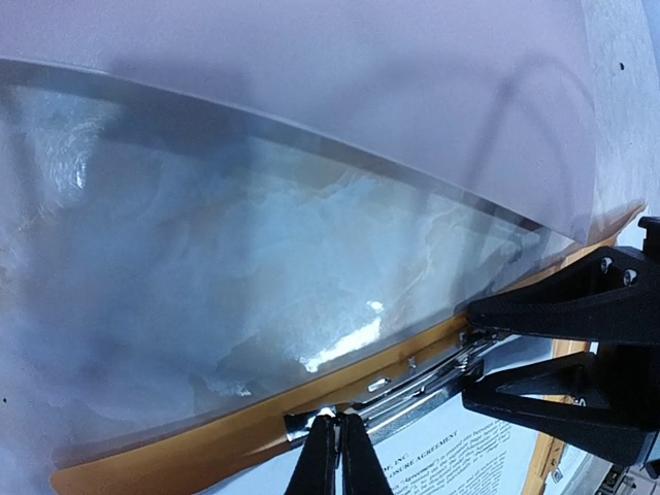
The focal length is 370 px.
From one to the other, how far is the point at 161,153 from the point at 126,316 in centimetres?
3.7

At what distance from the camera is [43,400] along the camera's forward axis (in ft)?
0.20

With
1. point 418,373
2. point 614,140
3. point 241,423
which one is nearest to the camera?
point 241,423

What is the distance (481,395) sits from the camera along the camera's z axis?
0.13 meters

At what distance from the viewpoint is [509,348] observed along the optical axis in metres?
0.15

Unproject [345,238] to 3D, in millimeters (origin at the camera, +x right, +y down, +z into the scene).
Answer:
(4, -3, 100)

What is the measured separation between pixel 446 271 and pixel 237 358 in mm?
76

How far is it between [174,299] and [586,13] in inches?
11.92

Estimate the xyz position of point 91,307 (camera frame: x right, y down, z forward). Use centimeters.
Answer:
(-5.3, 1.3, 6.8)

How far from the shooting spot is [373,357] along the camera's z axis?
11.3 cm

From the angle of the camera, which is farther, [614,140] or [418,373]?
[614,140]

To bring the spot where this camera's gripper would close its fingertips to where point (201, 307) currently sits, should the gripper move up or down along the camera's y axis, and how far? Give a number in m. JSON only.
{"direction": "up", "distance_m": 0.037}

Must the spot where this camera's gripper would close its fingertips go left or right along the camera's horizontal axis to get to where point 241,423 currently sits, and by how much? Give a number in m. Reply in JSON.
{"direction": "left", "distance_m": 0.026}

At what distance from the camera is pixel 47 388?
0.207 ft

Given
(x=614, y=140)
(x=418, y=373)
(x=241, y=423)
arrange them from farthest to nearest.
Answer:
(x=614, y=140) → (x=418, y=373) → (x=241, y=423)

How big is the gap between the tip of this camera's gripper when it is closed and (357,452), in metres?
0.02

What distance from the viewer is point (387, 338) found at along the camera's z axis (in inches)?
4.52

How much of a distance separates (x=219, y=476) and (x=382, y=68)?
12.7cm

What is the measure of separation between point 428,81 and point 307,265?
66mm

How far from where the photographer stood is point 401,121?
98 mm

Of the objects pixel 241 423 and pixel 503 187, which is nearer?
pixel 241 423

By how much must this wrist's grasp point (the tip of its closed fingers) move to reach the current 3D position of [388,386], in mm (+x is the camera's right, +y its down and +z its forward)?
(17, -6, 19)

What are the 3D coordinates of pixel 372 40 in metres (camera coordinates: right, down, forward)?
(0.012, -0.058, 0.090)

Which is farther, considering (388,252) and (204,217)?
(388,252)

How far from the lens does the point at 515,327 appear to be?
0.382 feet

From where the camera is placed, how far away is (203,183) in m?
0.08
